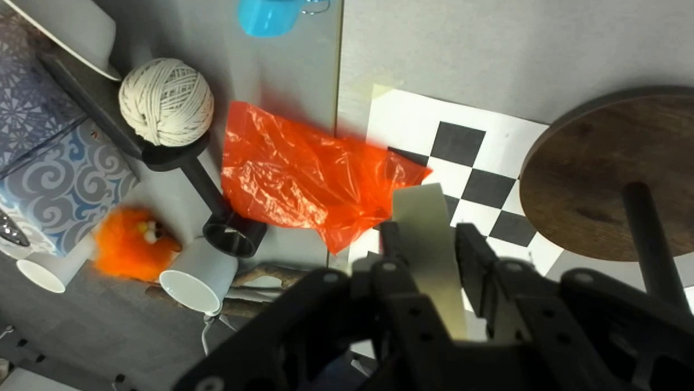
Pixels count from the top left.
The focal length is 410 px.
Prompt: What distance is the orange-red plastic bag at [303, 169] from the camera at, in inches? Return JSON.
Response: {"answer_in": 16.2}

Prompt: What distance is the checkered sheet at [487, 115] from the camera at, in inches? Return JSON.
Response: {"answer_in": 13.4}

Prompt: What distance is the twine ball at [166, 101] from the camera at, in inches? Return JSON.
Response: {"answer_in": 14.1}

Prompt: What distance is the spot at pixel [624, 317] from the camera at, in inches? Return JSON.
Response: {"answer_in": 4.2}

